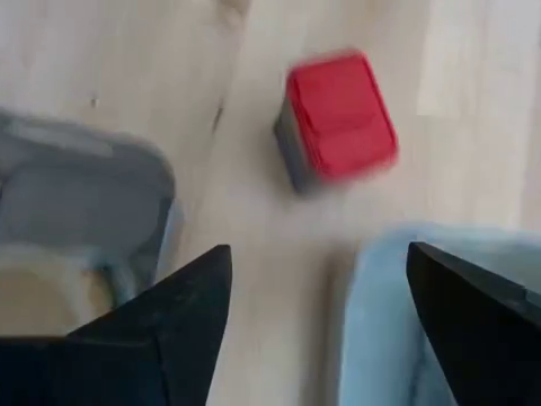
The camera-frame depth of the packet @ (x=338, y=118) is 0.168 meters.
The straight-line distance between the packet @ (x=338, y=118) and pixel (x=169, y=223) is 0.141 meters.
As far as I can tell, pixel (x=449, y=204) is 0.270 meters from the camera.
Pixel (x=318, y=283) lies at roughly 0.255 meters from the camera.
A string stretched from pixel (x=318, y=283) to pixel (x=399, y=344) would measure 0.070 meters.
